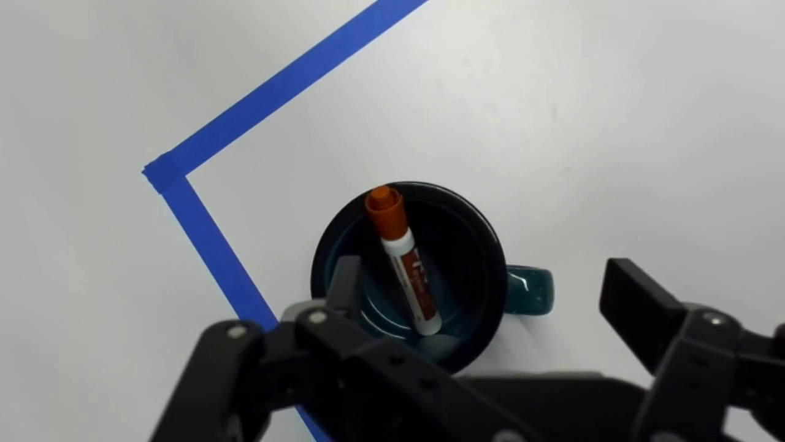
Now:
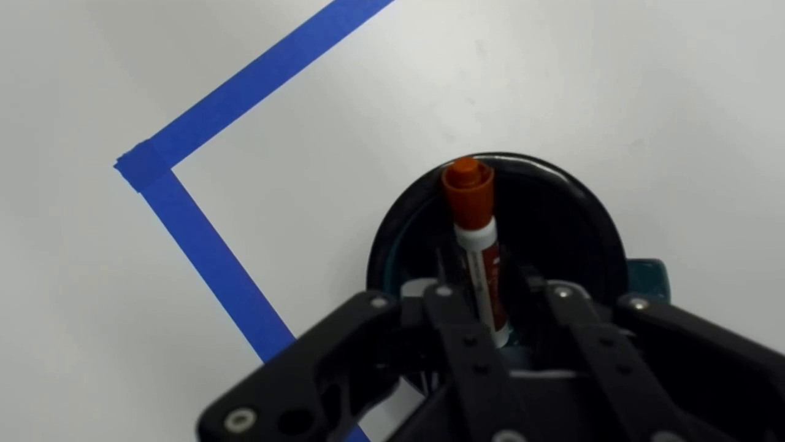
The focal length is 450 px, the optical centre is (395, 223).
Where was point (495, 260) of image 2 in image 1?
[415, 263]
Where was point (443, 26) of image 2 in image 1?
[410, 65]
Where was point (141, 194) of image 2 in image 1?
[162, 195]
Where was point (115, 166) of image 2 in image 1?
[143, 171]
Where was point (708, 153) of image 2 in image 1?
[629, 182]
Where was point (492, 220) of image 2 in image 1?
[408, 232]
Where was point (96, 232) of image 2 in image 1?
[126, 224]
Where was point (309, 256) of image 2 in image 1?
[290, 252]
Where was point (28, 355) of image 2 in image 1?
[71, 317]
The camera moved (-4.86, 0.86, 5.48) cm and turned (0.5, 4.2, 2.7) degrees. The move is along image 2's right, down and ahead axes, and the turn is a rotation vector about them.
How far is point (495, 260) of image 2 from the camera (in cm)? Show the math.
Match in image 1: (415, 263)
Lens distortion: small
Corrected for the turn = (415, 263) rotated by (-0.5, -4.2, -2.7) degrees = (384, 267)
Shift in x = 384 - 495 = -111 px
Pixels from centre = 384 - 395 = -11 px
Depth = (focal length * move right - pixels from centre * move ahead) / shift = (450 * (-4.86) - (-11) * 5.48) / (-111) = (-2187 - (-60.28)) / (-111) = -2126.72 / (-111) = 19.2 cm
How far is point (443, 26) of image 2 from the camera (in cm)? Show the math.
Match in image 1: (410, 65)
Lens distortion: small
Corrected for the turn = (410, 65) rotated by (-0.5, -4.2, -2.7) degrees = (370, 70)
Shift in x = 370 - 443 = -73 px
Pixels from centre = 370 - 395 = -25 px
Depth = (focal length * move right - pixels from centre * move ahead) / shift = (450 * (-4.86) - (-25) * 5.48) / (-73) = (-2187 - (-137)) / (-73) = -2050 / (-73) = 28.1 cm
